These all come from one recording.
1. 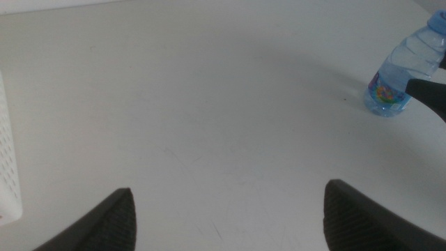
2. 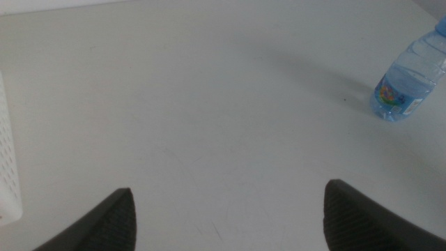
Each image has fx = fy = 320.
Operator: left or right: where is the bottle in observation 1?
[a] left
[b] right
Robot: [b]
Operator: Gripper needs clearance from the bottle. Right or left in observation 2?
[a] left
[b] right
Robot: [a]
